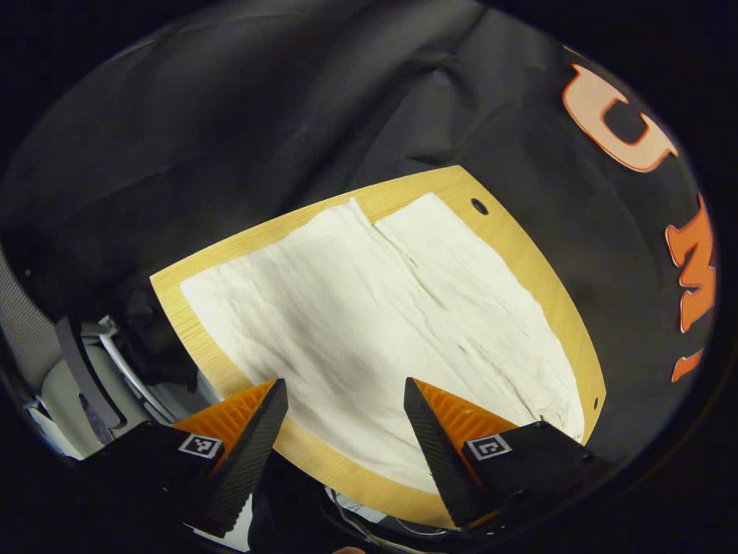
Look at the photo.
(1) Would you say the surface at (436, 338) is behind the surface at (338, 419), depth-wise, from the camera's view?
Solution: yep
(2) What distance separates the surface at (283, 362) from the camera?
Solution: 8.0 inches
(3) Guess how far the surface at (350, 445) is from the lens.
Solution: 7.3 inches
(4) Depth-wise, the surface at (547, 298) or the surface at (470, 260): which comes first?
Solution: the surface at (470, 260)
